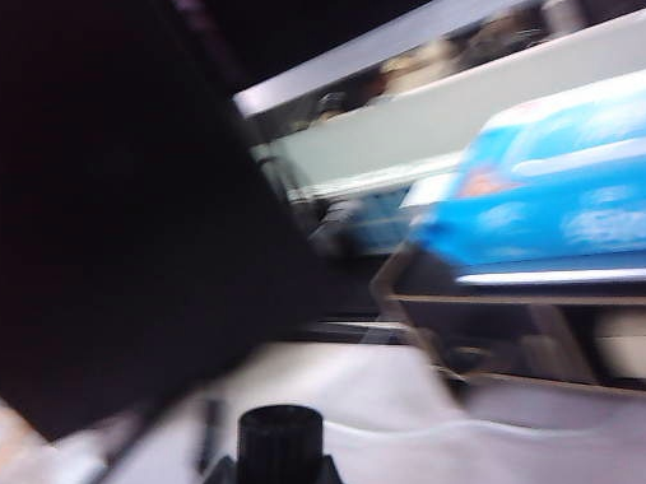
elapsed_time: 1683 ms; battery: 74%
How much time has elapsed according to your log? Your log gives an elapsed time of 1683 ms.
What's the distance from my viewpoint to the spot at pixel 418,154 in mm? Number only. 614
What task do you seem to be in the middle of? The view is too blurred to tell the exact task, but your camera seems to be moving over a cluttered surface.
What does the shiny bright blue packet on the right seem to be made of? Soft plastic
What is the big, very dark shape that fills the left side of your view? A blurry, flat black panel-like object
